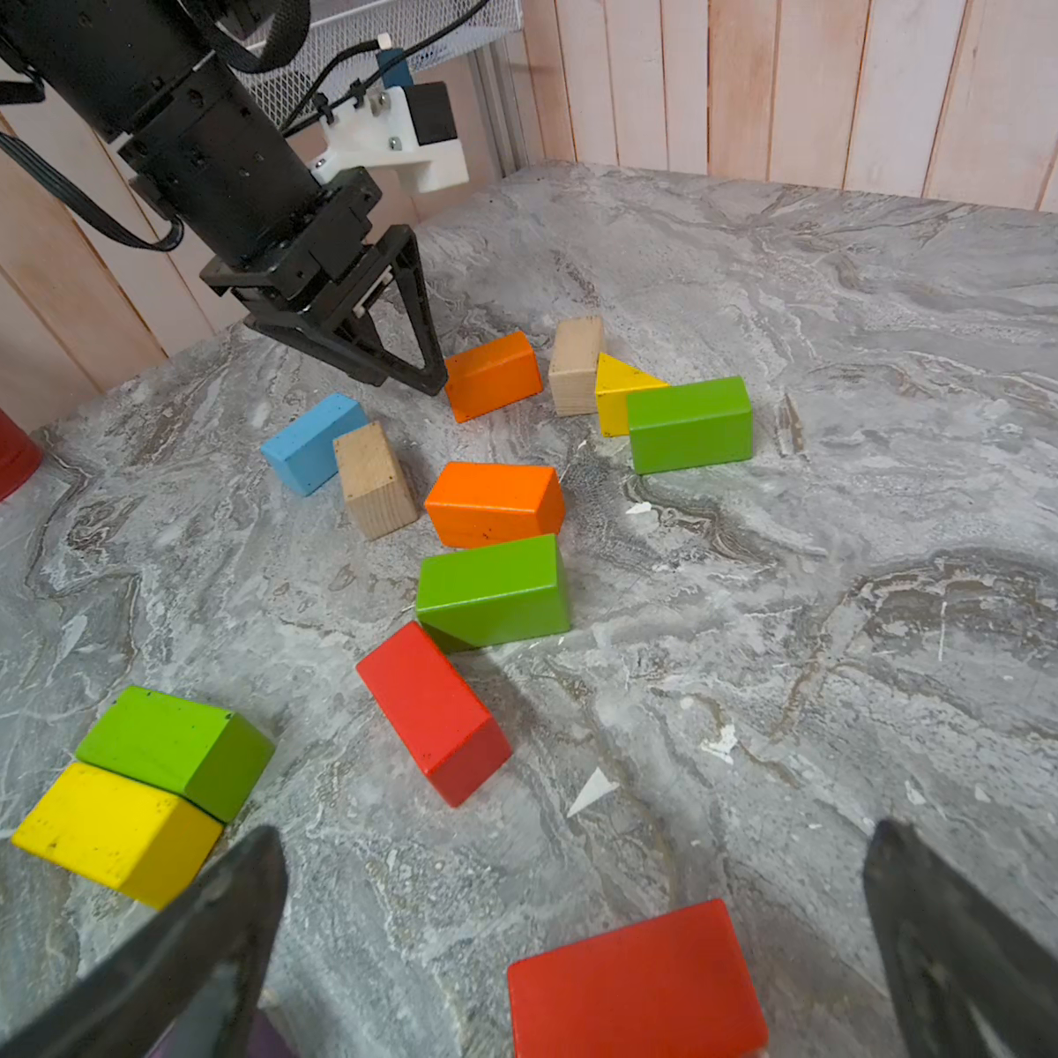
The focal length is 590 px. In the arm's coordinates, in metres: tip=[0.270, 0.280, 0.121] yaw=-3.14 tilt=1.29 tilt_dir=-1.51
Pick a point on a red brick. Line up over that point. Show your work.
Red brick: pixel (637, 980)
Spot straight below the gripper: (643, 981)
Offset right in the image ≈ -0.001 m
Offset up in the image ≈ 0.000 m
Image right, in the arm's axes = (cos(yaw), sin(yaw)) = (cos(-3.14), sin(-3.14)) = (-1.000, -0.002)
Image up, in the arm's axes = (-sin(yaw), cos(yaw)) = (0.002, -1.000)
Move = offset right × image right + offset up × image up = -0.001 × (-1.000, -0.002) + 0.000 × (0.002, -1.000) = (0.001, 0.000) m
Target = tip + move = (0.270, 0.280) + (0.001, 0.000) = (0.271, 0.280) m
Distance to move = √(0.001² + 0.000²) = 0.001 m
Lined up already (within 0.02 m)? 0.001 < 0.02, so yes
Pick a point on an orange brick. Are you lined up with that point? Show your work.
Orange brick: pixel (492, 372)
Spot straight below the gripper: (643, 981)
Offset right in the image ≈ -0.074 m
Offset up in the image ≈ 0.290 m
Image right, in the arm's axes = (cos(yaw), sin(yaw)) = (cos(-3.14), sin(-3.14)) = (-1.000, -0.002)
Image up, in the arm's axes = (-sin(yaw), cos(yaw)) = (0.002, -1.000)
Move = offset right × image right + offset up × image up = -0.074 × (-1.000, -0.002) + 0.290 × (0.002, -1.000) = (0.075, -0.290) m
Target = tip + move = (0.270, 0.280) + (0.075, -0.290) = (0.345, -0.010) m
Distance to move = √(0.075² + (-0.290)²) = 0.300 m
Lined up (within 0.02 m)? 0.300 ≥ 0.02, so no
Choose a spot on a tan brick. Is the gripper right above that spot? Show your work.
Tan brick: pixel (373, 478)
Spot straight below the gripper: (643, 981)
Offset right in the image ≈ -0.126 m
Offset up in the image ≈ 0.203 m
Image right, in the arm's axes = (cos(yaw), sin(yaw)) = (cos(-3.14), sin(-3.14)) = (-1.000, -0.002)
Image up, in the arm's axes = (-sin(yaw), cos(yaw)) = (0.002, -1.000)
Move = offset right × image right + offset up × image up = -0.126 × (-1.000, -0.002) + 0.203 × (0.002, -1.000) = (0.126, -0.203) m
Target = tip + move = (0.270, 0.280) + (0.126, -0.203) = (0.396, 0.077) m
Distance to move = √(0.126² + (-0.203)²) = 0.239 m
Lined up (within 0.02 m)? 0.239 ≥ 0.02, so no
